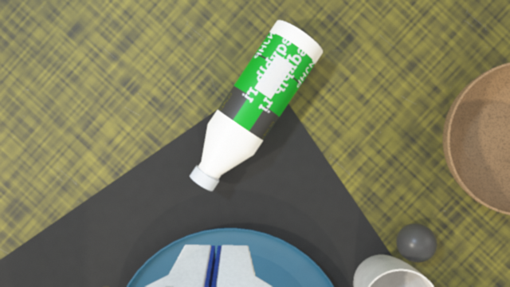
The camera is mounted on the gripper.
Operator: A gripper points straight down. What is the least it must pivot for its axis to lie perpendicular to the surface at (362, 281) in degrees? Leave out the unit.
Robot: 87
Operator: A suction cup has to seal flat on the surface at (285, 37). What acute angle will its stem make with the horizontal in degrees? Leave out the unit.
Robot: 68
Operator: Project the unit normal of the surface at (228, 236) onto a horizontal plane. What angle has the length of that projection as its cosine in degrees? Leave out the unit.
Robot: 67
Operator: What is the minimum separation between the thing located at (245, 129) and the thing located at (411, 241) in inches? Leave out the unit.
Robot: 7.2
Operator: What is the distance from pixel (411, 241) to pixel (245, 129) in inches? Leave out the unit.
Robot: 8.5
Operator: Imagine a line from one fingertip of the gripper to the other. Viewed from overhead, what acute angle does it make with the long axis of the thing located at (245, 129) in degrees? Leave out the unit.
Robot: 56
